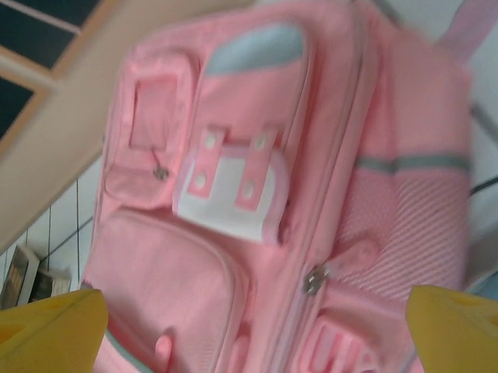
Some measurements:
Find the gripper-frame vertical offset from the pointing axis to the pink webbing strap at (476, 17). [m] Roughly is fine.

Go 0.08 meters up.

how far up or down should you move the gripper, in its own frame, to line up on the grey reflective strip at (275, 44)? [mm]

It's 68 millimeters up.

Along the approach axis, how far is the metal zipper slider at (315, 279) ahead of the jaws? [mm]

Still 62 millimeters.

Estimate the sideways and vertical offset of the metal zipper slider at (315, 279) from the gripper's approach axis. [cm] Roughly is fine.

Shift 3 centimeters right and 5 centimeters down.

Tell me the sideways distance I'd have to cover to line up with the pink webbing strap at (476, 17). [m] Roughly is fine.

About 0.15 meters right.

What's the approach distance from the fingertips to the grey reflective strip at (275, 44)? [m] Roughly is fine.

It's 0.18 meters.

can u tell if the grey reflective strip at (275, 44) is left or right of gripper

Right, judging by the image.

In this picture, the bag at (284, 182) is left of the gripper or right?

Easy: right.

